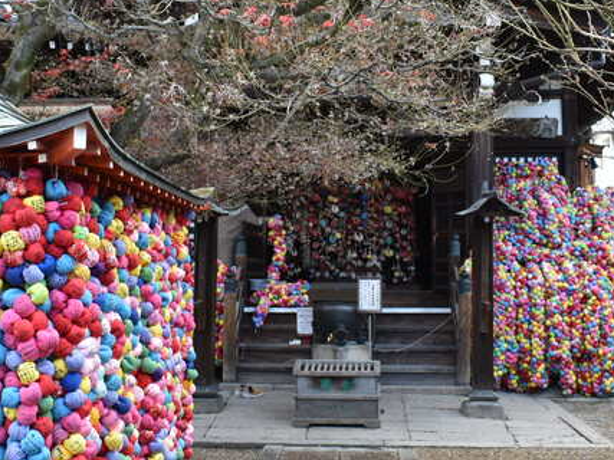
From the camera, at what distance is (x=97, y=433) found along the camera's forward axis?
4121 millimetres

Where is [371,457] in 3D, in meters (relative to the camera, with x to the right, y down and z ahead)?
(0.67, 2.38, 8.77)

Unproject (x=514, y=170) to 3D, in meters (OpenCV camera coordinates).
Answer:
(3.35, -0.97, 13.32)

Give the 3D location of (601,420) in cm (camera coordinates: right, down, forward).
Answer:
(382, 246, 1093)

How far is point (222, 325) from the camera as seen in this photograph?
1231cm

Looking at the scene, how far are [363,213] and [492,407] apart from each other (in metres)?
5.84

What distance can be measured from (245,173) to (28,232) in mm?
6128

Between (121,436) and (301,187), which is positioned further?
(301,187)

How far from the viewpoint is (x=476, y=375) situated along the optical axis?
1077 cm

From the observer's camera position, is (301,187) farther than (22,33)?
Yes

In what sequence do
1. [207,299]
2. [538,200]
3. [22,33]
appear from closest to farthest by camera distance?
1. [22,33]
2. [207,299]
3. [538,200]

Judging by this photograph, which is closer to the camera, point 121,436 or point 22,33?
point 121,436

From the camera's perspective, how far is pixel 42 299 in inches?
151

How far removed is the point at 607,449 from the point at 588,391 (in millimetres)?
3371

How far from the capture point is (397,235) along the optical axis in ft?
51.8

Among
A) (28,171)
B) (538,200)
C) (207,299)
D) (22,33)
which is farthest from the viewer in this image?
(538,200)

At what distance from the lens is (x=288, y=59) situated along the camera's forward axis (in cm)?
850

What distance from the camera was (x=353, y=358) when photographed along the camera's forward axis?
1130 cm

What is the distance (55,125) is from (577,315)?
1016 cm

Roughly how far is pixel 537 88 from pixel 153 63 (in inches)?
267

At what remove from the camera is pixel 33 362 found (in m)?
3.81

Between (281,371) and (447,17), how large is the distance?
5.84 m

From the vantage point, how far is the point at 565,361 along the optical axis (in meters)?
12.2
